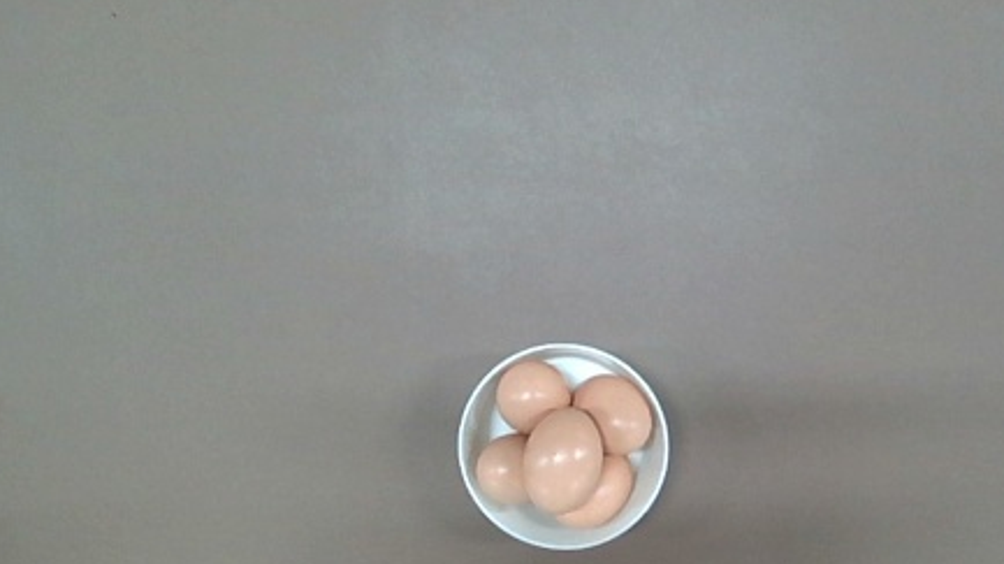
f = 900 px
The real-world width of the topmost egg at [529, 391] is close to 40mm.
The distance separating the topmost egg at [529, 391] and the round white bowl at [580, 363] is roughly 49mm.
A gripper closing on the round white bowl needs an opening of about 120mm.
